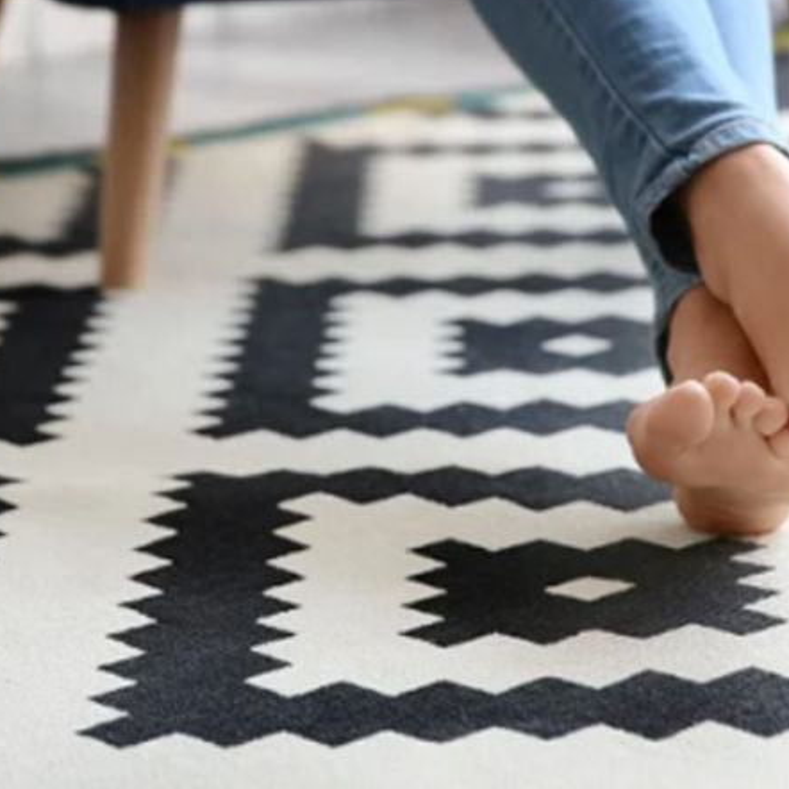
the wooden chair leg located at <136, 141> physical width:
0.04 meters
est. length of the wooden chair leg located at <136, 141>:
0.20 meters
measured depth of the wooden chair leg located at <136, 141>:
2.91 meters
